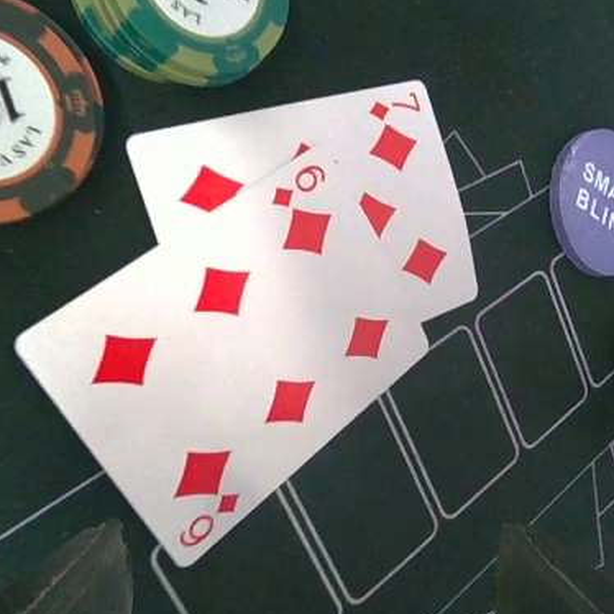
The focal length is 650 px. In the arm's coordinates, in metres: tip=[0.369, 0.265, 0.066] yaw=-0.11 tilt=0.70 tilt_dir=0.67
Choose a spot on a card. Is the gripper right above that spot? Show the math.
Card: at (209, 366)
Going straight down, the gripper lands at: (191, 493)
Gap right in the image ≈ 0.004 m
Gap up in the image ≈ 0.028 m
Image right, in the arm's axes = (cos(yaw), sin(yaw)) = (cos(-0.11), sin(-0.11)) = (0.994, -0.110)
Image up, in the arm's axes = (-sin(yaw), cos(yaw)) = (0.110, 0.994)
Move = gap right × image right + gap up × image up = 0.004 × (0.994, -0.110) + 0.028 × (0.110, 0.994) = (0.007, 0.027) m
Goal = tip + move = (0.369, 0.265) + (0.007, 0.027) = (0.376, 0.292) m
Length of the move = √(0.007² + 0.027²) = 0.028 m
Lined up (within 0.02 m)? 0.028 ≥ 0.02, so no
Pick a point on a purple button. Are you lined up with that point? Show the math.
Purple button: at (603, 207)
Going straight down, the gripper lands at: (191, 493)
Gap right in the image ≈ 0.135 m
Gap up in the image ≈ 0.075 m
Image right, in the arm's axes = (cos(yaw), sin(yaw)) = (cos(-0.11), sin(-0.11)) = (0.994, -0.110)
Image up, in the arm's axes = (-sin(yaw), cos(yaw)) = (0.110, 0.994)
Move = gap right × image right + gap up × image up = 0.135 × (0.994, -0.110) + 0.075 × (0.110, 0.994) = (0.142, 0.060) m
Goal = tip + move = (0.369, 0.265) + (0.142, 0.060) = (0.511, 0.325) m
Length of the move = √(0.142² + 0.060²) = 0.154 m
Lined up (within 0.02 m)? 0.154 ≥ 0.02, so no
